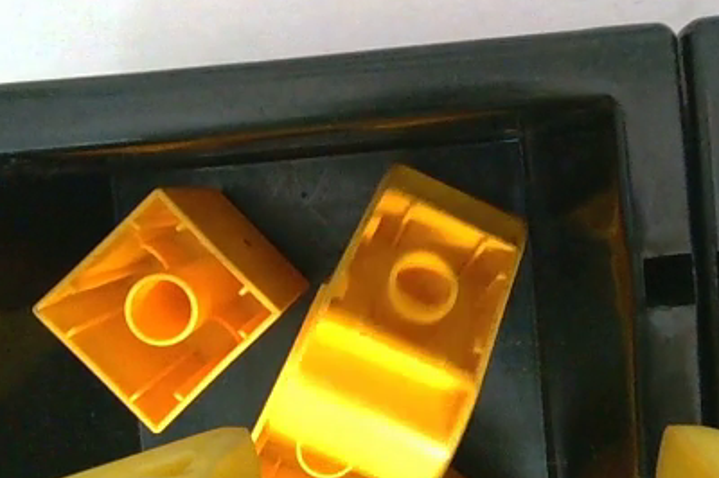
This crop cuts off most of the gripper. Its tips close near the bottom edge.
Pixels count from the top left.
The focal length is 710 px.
Q1. Horizontal alignment with the yellow bricks at (392,349) requires moving which way, left or right?
a) right
b) left
A1. b

Q2. How much approach distance remains between the fingertips and the yellow bricks at (392,349)?
a) 6.1 centimeters
b) 1.8 centimeters
c) 3.3 centimeters
d) 1.0 centimeters
A2. c

